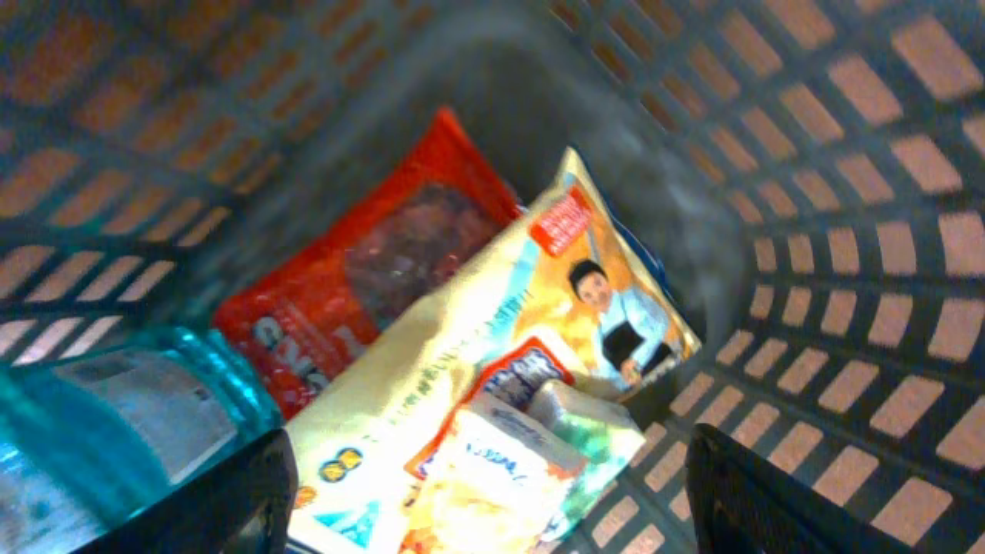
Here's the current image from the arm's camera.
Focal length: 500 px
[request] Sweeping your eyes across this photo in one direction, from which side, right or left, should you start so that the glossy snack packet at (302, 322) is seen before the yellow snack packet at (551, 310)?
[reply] left
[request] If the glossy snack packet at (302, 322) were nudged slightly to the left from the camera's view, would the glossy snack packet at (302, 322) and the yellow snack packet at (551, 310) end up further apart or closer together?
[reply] further apart
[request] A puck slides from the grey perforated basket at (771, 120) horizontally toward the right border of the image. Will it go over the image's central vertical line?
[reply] no
